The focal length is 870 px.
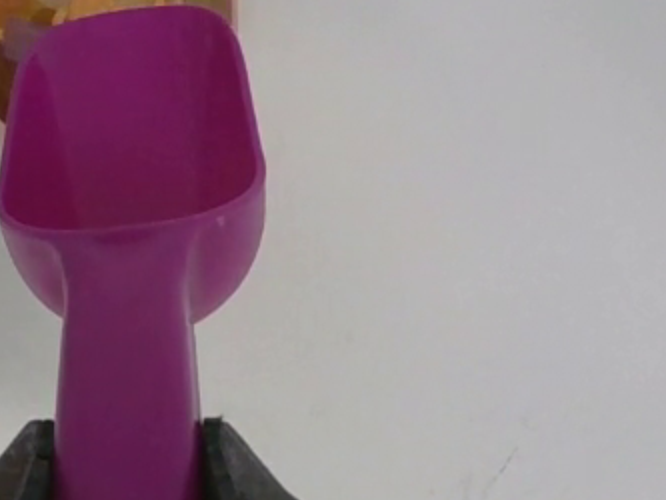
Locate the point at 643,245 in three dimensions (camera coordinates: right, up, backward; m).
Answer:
(0.144, 0.000, -0.458)

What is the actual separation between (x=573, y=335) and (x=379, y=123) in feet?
0.45

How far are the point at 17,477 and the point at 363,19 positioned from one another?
0.33m

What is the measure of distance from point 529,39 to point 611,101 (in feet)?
0.17

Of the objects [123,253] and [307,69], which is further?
[307,69]

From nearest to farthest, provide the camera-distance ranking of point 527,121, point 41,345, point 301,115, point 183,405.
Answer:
point 183,405
point 41,345
point 301,115
point 527,121

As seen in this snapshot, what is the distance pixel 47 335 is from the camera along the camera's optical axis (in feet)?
1.09

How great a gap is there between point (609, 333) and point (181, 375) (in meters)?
0.35

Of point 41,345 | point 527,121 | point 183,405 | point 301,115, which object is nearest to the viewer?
point 183,405

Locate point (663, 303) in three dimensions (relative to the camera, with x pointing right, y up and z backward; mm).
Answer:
(155, -28, -461)

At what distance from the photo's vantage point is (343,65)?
1.302 feet

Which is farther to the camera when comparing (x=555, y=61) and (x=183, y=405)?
(x=555, y=61)

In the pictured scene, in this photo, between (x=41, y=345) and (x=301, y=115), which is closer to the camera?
(x=41, y=345)

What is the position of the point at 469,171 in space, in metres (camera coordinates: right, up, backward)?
(0.058, 0.035, -0.420)

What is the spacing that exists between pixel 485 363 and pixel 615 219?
97 mm

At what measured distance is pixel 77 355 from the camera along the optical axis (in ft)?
0.44

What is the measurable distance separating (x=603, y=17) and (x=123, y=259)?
1.188 feet

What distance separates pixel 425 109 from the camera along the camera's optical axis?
16.24 inches

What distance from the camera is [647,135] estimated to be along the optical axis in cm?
46.1

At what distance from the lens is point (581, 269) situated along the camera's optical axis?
0.44m

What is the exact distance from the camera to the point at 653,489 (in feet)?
1.49

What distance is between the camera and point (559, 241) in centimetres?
43.8

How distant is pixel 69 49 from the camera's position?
0.636 feet
